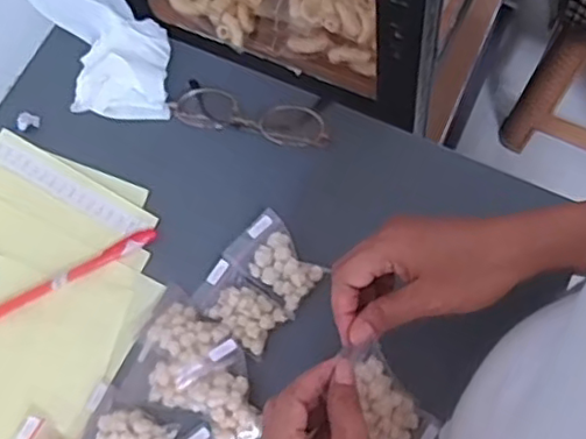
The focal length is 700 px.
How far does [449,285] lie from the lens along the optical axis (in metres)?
0.404

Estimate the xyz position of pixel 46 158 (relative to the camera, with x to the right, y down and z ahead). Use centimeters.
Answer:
(-20.3, -5.1, 60.0)

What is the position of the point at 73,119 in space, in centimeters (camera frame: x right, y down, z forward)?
(-18.4, -8.5, 61.0)

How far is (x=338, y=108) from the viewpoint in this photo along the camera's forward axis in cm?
58.0

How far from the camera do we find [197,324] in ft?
1.725

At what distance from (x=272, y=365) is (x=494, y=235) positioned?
20.0 cm

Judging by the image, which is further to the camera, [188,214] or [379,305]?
[188,214]

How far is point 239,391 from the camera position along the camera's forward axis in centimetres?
50.8

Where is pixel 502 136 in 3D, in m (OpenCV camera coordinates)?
(0.439, -0.173, 1.433)

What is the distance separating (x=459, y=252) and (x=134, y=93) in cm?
31.8

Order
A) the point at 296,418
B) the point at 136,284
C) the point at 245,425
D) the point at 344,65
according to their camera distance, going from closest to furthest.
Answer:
the point at 296,418 → the point at 245,425 → the point at 136,284 → the point at 344,65

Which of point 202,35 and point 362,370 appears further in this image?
point 202,35

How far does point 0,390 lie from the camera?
549 mm

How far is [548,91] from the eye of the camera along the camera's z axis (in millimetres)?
1295

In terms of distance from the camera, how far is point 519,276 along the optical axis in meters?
0.398

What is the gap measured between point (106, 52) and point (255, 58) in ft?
0.423

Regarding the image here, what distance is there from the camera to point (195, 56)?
61.6cm

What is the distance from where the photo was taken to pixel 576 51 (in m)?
1.221

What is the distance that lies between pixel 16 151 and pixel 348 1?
0.302m

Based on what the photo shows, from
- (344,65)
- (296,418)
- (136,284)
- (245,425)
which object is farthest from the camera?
(344,65)

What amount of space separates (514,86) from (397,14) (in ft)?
3.882

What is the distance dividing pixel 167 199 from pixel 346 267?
7.93 inches

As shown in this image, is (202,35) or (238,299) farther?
(202,35)
